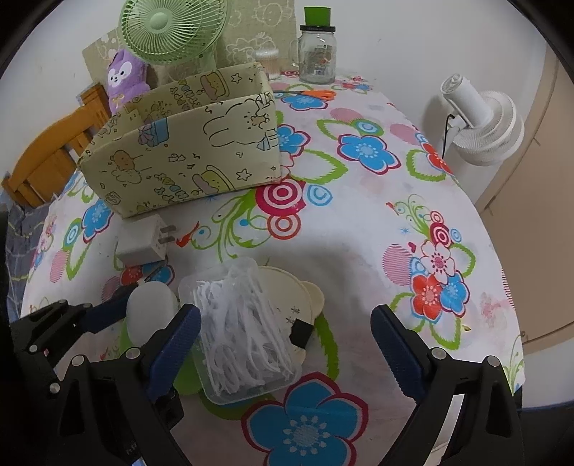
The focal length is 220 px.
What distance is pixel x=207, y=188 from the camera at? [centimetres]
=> Roughly 19.9 cm.
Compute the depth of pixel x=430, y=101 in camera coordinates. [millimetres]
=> Estimated at 503 mm.
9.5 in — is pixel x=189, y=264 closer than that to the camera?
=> Yes.
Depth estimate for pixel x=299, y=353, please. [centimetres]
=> 13.5 cm, roughly.
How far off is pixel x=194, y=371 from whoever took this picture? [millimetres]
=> About 128 mm.
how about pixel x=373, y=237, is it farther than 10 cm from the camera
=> Yes.
